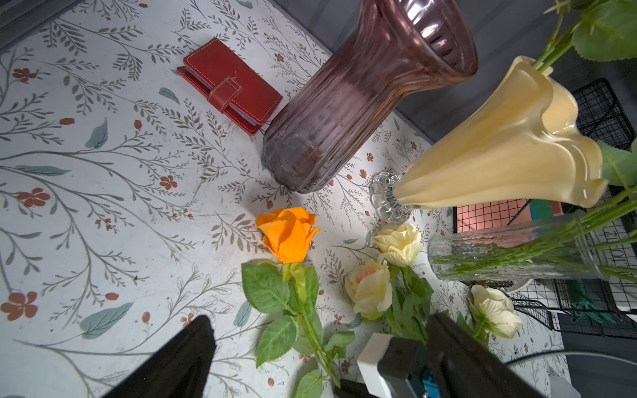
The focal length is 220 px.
<question>what sideways move puts the gripper in line with the orange rose at (287, 234)?</question>
<answer>30 millimetres to the left.</answer>
<question>What is the forward (approach-axis) distance from the jaw tips to the orange rose at (287, 234)?</question>
<answer>120 millimetres.</answer>
